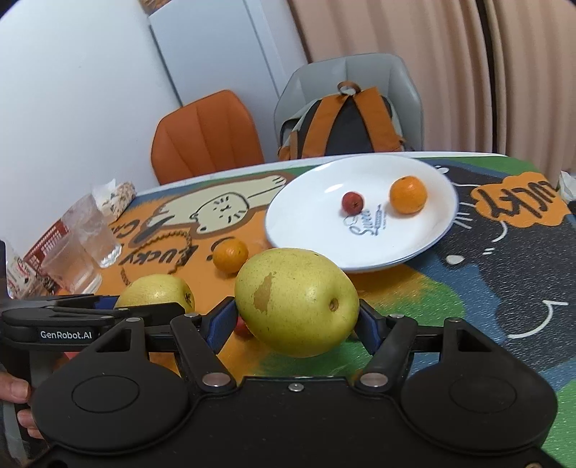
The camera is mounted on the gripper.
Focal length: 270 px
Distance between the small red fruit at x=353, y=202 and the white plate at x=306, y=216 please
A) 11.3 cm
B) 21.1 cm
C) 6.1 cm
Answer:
C)
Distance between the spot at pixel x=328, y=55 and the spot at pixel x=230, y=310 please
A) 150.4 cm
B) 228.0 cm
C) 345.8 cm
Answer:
A)
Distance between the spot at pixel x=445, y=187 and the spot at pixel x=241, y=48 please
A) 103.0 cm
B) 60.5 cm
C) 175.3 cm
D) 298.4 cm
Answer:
A)
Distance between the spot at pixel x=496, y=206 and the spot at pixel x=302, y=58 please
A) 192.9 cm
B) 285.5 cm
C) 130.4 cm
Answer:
C)
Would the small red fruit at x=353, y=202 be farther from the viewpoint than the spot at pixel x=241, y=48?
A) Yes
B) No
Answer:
B)
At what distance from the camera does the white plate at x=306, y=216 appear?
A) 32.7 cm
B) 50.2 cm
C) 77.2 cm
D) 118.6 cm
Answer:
A)
